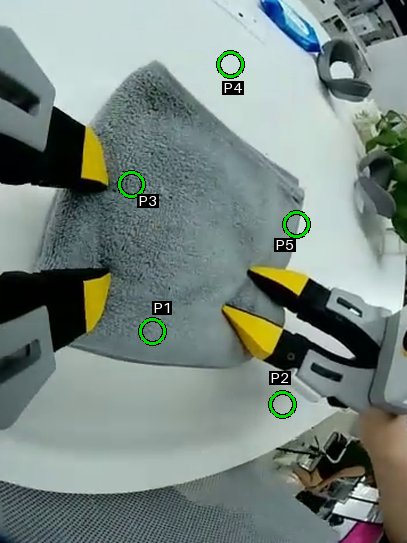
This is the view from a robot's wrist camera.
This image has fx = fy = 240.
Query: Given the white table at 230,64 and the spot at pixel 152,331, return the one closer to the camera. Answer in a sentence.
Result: For the white table at 230,64 versus the spot at pixel 152,331, closer to the camera is the spot at pixel 152,331.
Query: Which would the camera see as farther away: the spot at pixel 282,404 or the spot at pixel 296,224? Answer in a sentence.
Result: Checking the spot at pixel 282,404 against the spot at pixel 296,224, the farther from the camera turns out to be the spot at pixel 282,404.
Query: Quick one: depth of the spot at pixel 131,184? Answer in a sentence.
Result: The spot at pixel 131,184 appears at a camera distance of 12.1 centimetres.
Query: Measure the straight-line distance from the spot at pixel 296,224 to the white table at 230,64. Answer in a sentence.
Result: The distance from the spot at pixel 296,224 to the white table at 230,64 is 18.9 centimetres.
